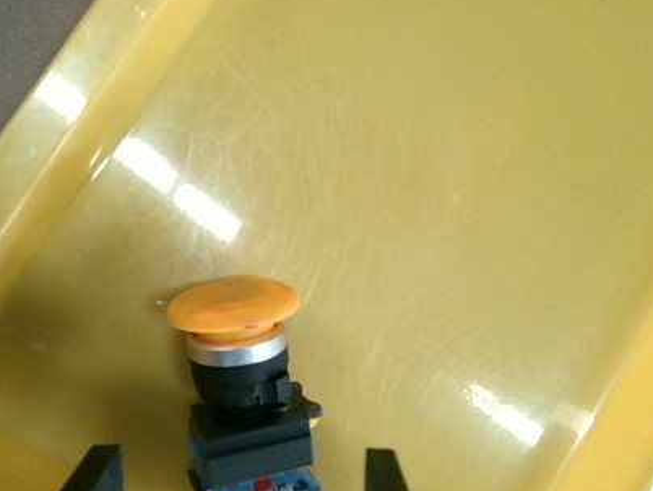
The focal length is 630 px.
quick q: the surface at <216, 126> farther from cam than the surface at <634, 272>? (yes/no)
no
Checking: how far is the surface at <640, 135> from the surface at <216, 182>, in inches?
7.0 inches
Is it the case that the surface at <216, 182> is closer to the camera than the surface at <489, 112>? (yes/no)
yes
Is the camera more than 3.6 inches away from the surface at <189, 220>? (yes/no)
yes
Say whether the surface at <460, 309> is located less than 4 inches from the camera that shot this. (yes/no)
no
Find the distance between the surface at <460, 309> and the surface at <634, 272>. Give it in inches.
3.4 inches
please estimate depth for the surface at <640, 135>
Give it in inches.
10.4 inches
